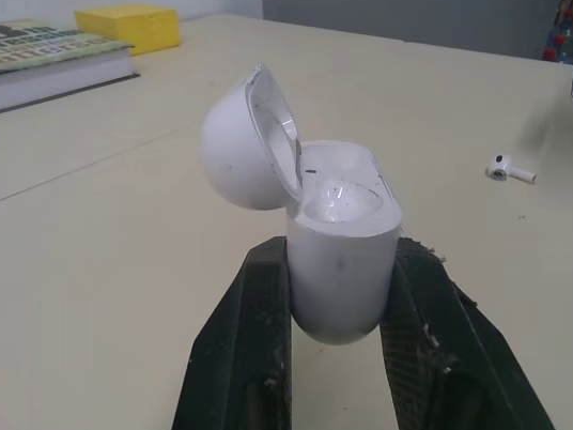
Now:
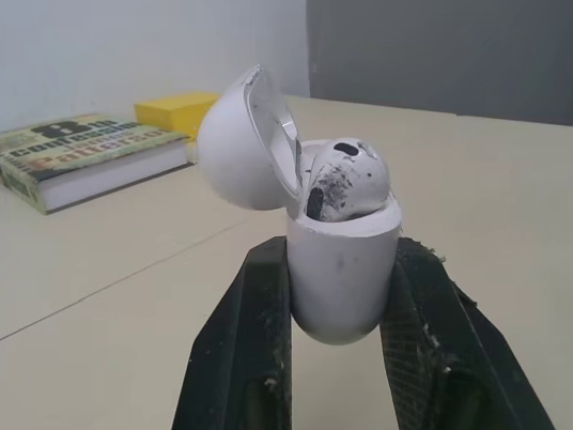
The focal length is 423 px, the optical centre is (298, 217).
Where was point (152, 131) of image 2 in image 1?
[95, 38]
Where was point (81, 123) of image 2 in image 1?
[16, 28]
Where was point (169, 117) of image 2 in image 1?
[113, 25]
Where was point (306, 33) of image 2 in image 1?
out of view
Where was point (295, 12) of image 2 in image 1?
out of view
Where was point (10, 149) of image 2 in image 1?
out of view
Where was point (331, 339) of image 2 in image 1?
on the gripper
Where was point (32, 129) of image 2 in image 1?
out of view
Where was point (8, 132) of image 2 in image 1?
out of view
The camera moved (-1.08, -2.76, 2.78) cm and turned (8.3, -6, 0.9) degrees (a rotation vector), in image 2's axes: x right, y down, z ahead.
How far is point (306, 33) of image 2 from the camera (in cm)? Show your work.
Match in image 1: out of view, so can't triangulate
Depth by eye ≈ 92.1 cm
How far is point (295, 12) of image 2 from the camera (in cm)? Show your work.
Match in image 1: out of view, so can't triangulate
Depth by eye ≈ 87.6 cm
